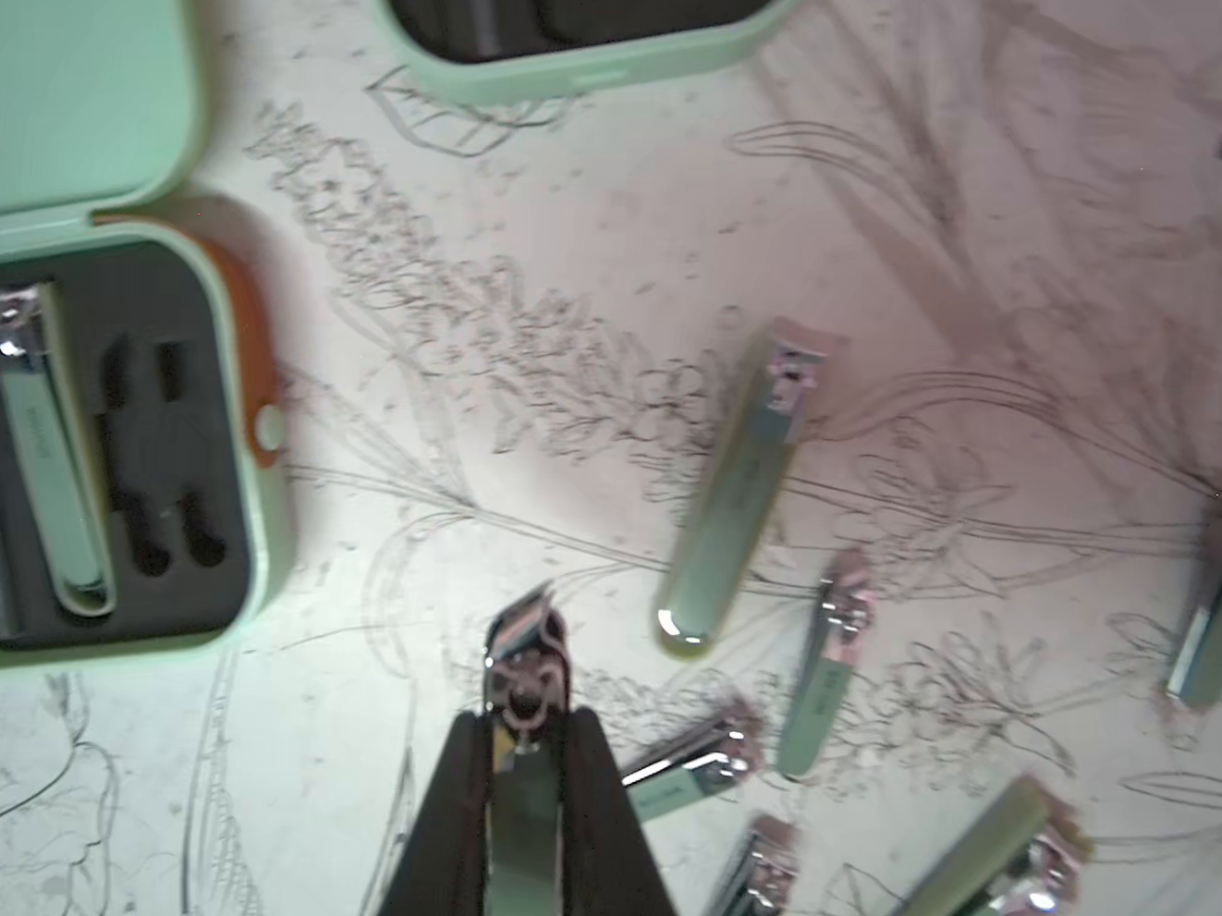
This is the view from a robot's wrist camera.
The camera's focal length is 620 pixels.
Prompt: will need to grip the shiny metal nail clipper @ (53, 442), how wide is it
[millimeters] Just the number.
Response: 21

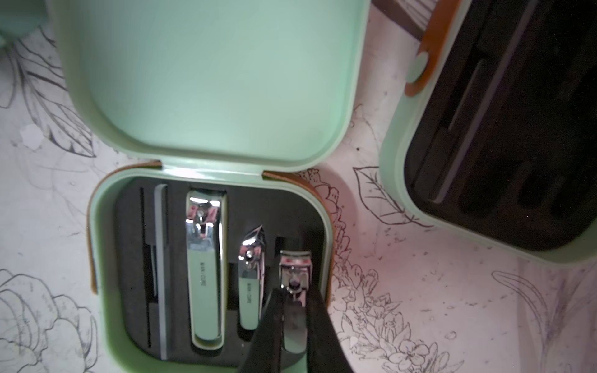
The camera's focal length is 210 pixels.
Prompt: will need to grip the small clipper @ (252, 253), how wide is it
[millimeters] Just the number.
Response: 12

